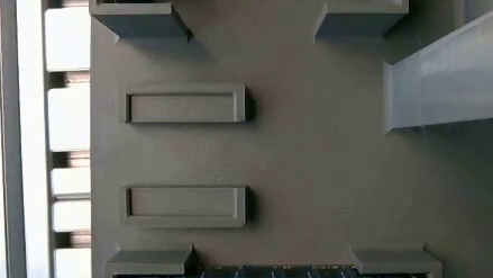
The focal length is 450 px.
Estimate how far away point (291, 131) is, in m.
0.213
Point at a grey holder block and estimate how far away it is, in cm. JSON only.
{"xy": [181, 102], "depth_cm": 20.3}
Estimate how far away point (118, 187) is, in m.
0.213
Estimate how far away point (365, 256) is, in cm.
20.2
